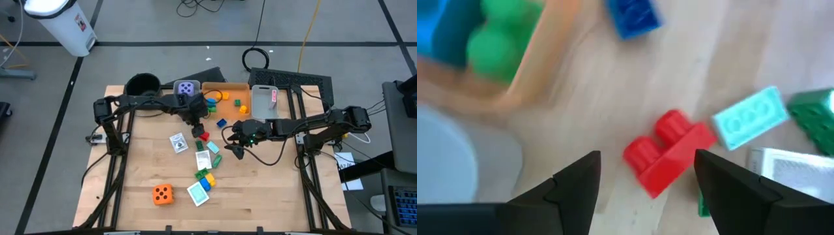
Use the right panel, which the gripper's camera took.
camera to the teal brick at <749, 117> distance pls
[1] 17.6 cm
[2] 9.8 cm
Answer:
1
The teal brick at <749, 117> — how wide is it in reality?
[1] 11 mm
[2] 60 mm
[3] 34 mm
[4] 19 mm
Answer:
3
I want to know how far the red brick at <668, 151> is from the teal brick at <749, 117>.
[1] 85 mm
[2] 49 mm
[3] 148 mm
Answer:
1
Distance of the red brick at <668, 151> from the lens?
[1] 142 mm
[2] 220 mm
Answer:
1
